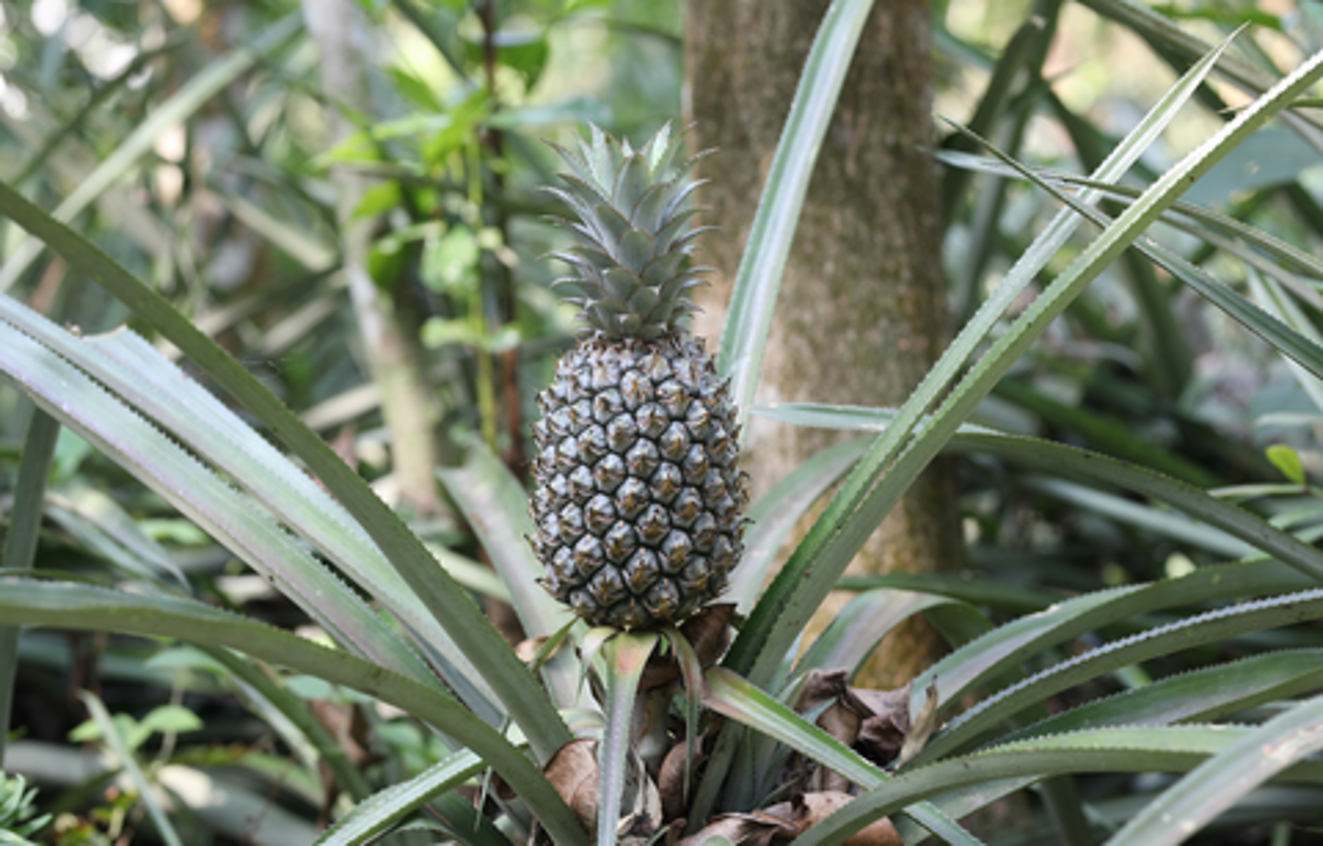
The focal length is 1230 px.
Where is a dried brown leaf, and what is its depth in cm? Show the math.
Location: (577, 781)
Edge pixels: (569, 742), (593, 836)
Size in the image = √((593 − 569)² + (836 − 742)²) = 97 px
Physical size ≈ 5.1 cm
Depth = focal length × physical size ÷ size in the image = 1230 × 5.1 ÷ 97 = 64.7 cm
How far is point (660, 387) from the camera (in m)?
0.694
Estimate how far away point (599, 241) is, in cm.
71.4
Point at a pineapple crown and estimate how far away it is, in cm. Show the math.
Location: (629, 235)
Edge pixels: (624, 141), (635, 337)
Size in the image = √((635 − 624)² + (337 − 141)²) = 196 px
Physical size ≈ 11.3 cm
Depth = focal length × physical size ÷ size in the image = 1230 × 11.3 ÷ 196 = 70.9 cm
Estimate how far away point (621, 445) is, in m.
0.685
